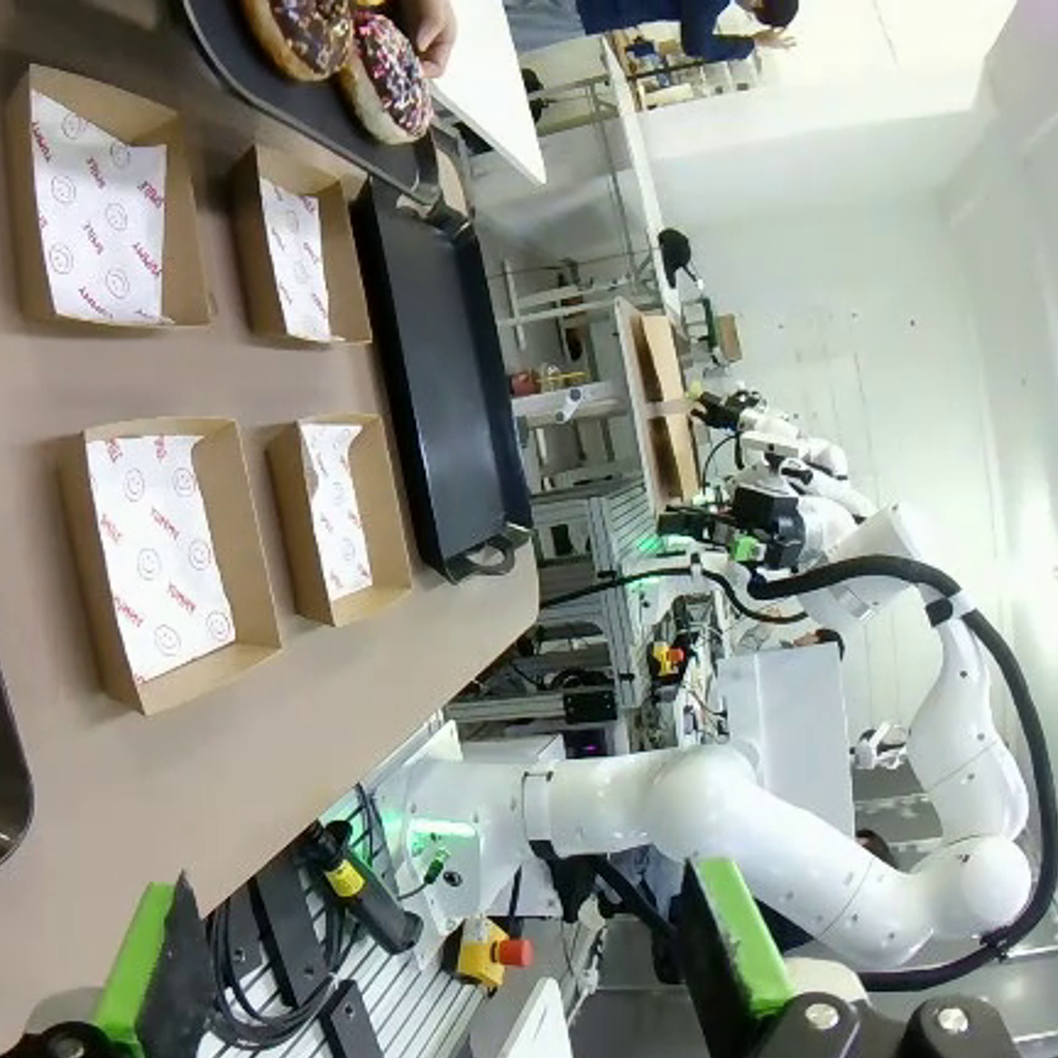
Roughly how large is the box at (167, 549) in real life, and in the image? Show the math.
Physical size ≈ 15.5 cm
Endpoints: (142, 420), (197, 694)
Size in the image = √((197 - 142)² + (694 - 420)²) = 279 px
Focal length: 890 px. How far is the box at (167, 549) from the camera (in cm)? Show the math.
Distance from the camera = focal length × physical size / size in the image = 890 × 15.5 / 279 = 49.4 cm
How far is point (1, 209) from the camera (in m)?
0.375
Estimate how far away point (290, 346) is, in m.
0.629
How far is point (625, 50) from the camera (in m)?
3.684
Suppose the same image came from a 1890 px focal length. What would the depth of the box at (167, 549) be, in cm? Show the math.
Distance from the camera = focal length × physical size / size in the image = 1890 × 15.5 / 279 = 105.0 cm
